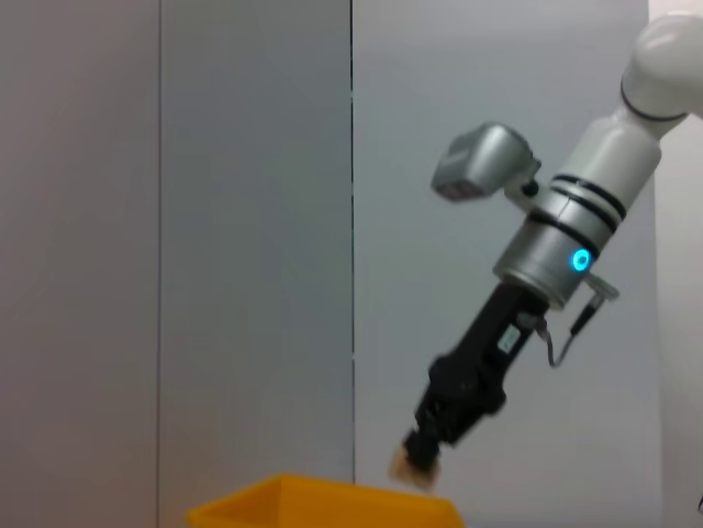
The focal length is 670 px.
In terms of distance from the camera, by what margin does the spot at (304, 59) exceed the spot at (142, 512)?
10.2 inches
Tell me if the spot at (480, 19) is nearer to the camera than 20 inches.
no
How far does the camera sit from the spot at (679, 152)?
84.0 inches
